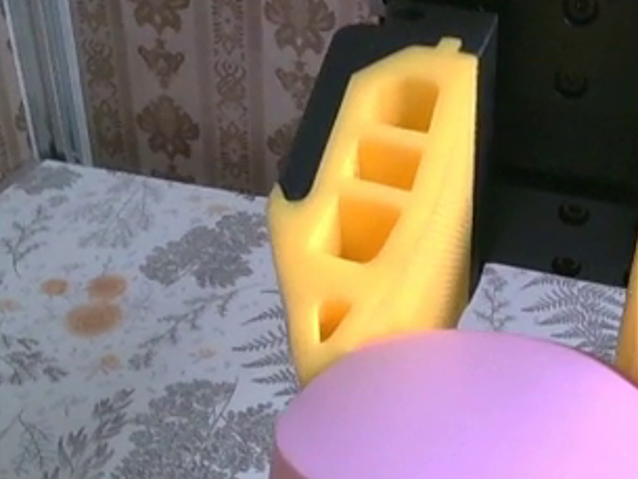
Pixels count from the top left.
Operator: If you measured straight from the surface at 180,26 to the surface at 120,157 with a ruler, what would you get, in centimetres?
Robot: About 17.7 cm.
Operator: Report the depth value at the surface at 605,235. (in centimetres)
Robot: About 16.3 cm.
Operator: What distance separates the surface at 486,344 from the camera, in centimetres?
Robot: About 10.1 cm.
